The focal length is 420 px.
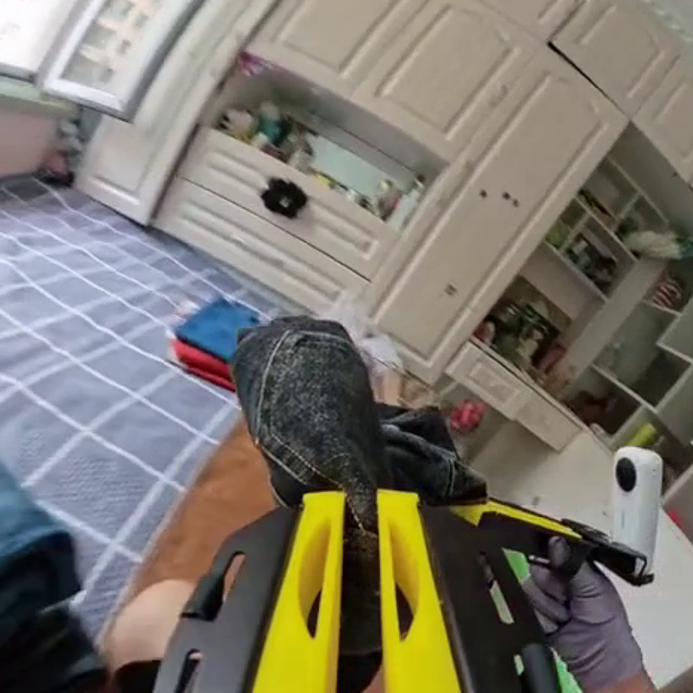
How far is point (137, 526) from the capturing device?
0.733m

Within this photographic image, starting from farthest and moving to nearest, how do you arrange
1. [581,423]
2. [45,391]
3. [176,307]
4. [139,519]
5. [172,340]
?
1. [581,423]
2. [176,307]
3. [172,340]
4. [45,391]
5. [139,519]

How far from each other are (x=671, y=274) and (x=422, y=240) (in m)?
2.427

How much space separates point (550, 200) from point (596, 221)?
972 millimetres

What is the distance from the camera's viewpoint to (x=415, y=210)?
2.576 metres

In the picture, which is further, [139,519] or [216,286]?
[216,286]

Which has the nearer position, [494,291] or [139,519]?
[139,519]

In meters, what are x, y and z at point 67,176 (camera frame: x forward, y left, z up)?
(2.367, 1.752, 1.240)

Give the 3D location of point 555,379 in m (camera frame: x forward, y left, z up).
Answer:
(3.325, -1.759, -0.190)

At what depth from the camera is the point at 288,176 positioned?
2.453m

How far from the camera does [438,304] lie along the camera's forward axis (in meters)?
2.679

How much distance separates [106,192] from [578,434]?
3.687 m

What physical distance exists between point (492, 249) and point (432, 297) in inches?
18.90

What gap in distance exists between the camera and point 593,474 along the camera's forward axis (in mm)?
2503

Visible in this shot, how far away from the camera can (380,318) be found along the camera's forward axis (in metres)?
2.712

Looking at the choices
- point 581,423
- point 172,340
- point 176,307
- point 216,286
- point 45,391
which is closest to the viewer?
point 45,391

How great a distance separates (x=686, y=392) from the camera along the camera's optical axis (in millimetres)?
2347

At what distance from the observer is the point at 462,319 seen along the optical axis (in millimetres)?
2691

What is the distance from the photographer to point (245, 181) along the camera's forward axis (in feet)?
8.061

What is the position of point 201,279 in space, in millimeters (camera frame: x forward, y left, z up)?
(2337, 799, 407)

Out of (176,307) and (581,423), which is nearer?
(176,307)

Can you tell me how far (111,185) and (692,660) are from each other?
4126 mm

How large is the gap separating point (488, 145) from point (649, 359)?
2.445 meters
